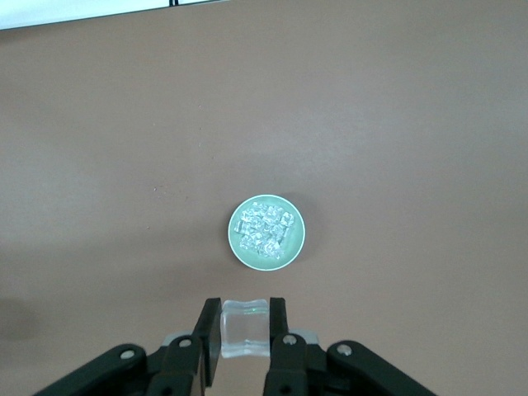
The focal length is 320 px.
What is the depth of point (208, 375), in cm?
12.6
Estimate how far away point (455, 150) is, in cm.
60.4
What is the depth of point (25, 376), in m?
0.628
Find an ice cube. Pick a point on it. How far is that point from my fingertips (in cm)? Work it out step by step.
Where the fingertips would meet: at (244, 315), depth ~ 16.4 cm
Ice cube: at (244, 328), depth ~ 16.1 cm
Forward = object depth - fingertip depth = 16.1 - 16.4 = -0.3 cm
Right of the fingertips ~ 0.0 cm
Down from the fingertips ~ 0.6 cm
Distance = sqrt(forward**2 + right**2 + down**2) = sqrt((-0.3)**2 + 0.0**2 + 0.6**2) = 0.7 cm
